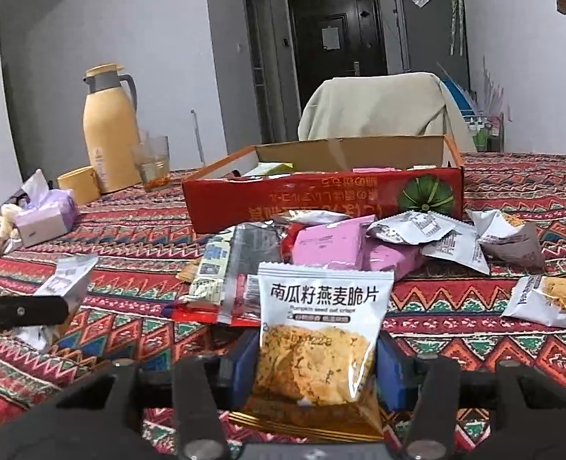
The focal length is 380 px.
Operator: What is the depth value of the point at [134, 93]? Answer in cm. Answer in JSON.
Robot: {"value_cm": 87.9}
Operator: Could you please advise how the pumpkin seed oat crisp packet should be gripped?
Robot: Please grip it gently by its sides so that the crisps inside are not crushed.
Operator: Along the viewing direction, how far away is the point at [121, 96]? Answer in cm. Answer in JSON.
Robot: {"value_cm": 79.5}
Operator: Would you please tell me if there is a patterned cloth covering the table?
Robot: Yes, a colourful patterned cloth covers the table.
Operator: Is the camera more than 80 centimetres away from the covered chair seen at [382, 106]? Answer in JSON.
Robot: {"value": true}
Operator: Which is farther away in this picture, the open red cardboard box seen at [316, 198] or the point at [359, 107]? Answer in JSON.
Robot: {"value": "point at [359, 107]"}
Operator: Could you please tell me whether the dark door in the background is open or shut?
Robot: It is shut.
